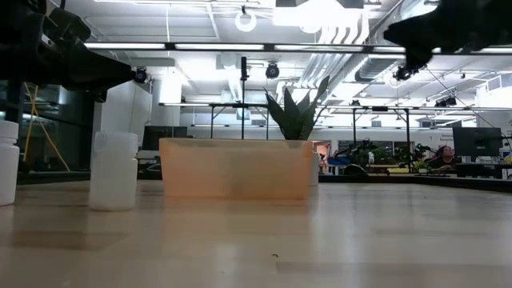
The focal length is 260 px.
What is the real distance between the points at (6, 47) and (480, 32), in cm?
65.1
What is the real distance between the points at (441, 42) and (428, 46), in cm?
3.5
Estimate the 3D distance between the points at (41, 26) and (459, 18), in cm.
51.3
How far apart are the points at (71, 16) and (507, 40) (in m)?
0.621
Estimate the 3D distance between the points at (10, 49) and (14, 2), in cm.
7.3
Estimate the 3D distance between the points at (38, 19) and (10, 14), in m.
0.121
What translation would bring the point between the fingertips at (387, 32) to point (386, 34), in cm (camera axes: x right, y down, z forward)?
0.1, 0.1, 0.6
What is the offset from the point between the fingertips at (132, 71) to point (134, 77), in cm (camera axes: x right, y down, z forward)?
-0.2, 0.6, 1.3
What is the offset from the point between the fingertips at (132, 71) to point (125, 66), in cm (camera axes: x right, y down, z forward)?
-0.2, -0.3, -1.8
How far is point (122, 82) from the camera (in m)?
0.420
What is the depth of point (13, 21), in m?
0.377
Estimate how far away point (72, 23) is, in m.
0.394
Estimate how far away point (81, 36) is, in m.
0.421
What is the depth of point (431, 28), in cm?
35.1
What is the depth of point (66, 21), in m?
0.383
